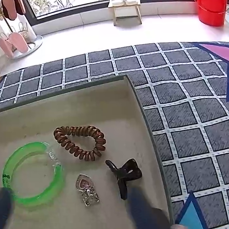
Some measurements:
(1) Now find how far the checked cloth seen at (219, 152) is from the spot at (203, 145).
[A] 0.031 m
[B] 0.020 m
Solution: B
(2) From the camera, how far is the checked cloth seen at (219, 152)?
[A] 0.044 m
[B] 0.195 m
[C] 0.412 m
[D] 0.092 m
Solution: B
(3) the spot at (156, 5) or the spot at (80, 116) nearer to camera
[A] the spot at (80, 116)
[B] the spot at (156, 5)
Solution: A
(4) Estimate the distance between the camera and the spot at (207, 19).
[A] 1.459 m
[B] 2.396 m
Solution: A
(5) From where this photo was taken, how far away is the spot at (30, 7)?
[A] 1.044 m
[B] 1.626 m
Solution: B
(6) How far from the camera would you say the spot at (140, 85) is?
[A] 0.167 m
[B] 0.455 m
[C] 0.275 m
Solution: C
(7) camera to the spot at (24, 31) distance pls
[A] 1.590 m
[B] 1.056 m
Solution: A
